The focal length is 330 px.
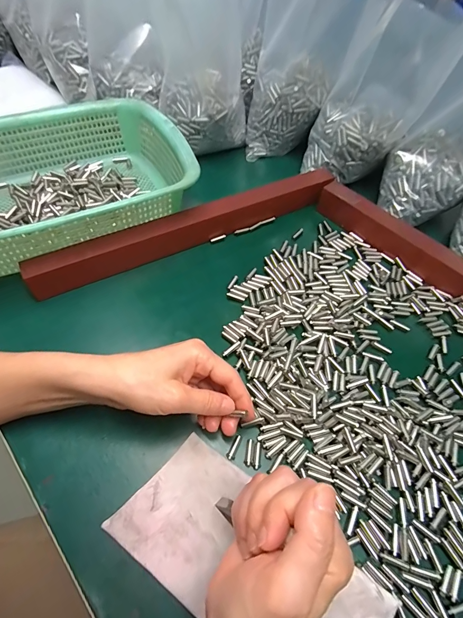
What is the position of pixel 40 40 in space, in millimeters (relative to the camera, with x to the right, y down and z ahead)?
(-317, -445, 557)

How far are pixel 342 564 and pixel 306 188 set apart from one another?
40.3 cm

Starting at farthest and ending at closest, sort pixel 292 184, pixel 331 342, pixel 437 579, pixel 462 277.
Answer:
pixel 292 184, pixel 462 277, pixel 331 342, pixel 437 579

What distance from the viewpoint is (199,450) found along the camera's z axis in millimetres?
273

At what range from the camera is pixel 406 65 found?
0.400 metres

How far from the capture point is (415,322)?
364 mm

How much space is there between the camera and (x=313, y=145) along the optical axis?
485 millimetres

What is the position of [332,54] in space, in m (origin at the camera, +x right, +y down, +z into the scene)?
(0.134, -0.339, 0.451)

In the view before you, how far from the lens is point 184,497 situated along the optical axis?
0.833ft

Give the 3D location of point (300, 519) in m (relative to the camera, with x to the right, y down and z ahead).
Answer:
(0.033, 0.101, 0.158)

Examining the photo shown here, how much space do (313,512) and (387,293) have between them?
290mm

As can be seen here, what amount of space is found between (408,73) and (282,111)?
6.31 inches

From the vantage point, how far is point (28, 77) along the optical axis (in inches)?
23.81

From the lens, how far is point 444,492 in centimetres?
26.4

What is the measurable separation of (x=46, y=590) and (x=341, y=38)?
70.4 centimetres

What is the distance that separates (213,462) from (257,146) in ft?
1.538

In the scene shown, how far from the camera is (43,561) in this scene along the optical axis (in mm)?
320

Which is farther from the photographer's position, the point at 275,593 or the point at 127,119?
the point at 127,119

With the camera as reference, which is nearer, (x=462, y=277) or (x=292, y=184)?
(x=462, y=277)

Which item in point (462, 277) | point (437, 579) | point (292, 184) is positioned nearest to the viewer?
point (437, 579)

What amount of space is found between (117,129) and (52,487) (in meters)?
0.455

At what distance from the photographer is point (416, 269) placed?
1.333 ft

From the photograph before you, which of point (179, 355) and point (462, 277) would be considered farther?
point (462, 277)
